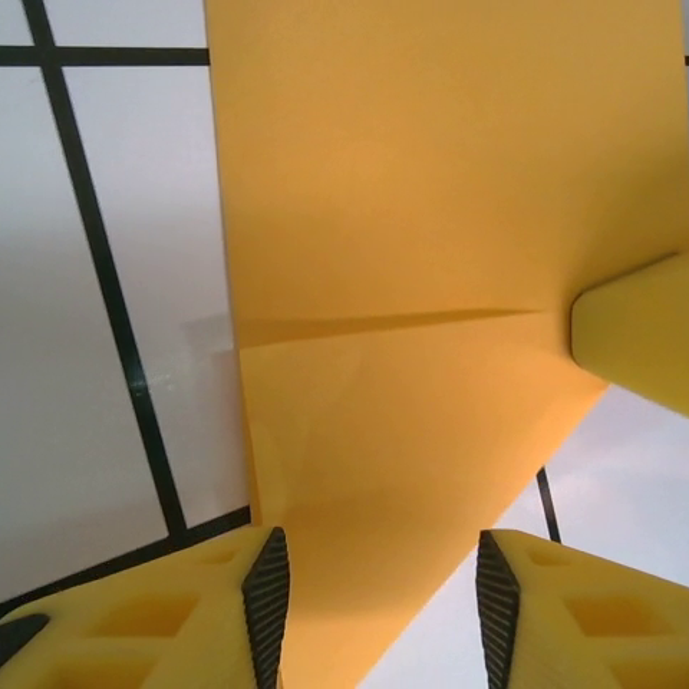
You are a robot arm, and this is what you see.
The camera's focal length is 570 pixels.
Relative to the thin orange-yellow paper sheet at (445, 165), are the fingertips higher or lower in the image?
Lower.
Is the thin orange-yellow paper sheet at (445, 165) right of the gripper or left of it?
Right.
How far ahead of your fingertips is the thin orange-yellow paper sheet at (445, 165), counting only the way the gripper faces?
83 millimetres.
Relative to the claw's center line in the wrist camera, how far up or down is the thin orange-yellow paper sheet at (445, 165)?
Up by 49 millimetres.
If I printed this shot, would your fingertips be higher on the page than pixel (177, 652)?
Yes.
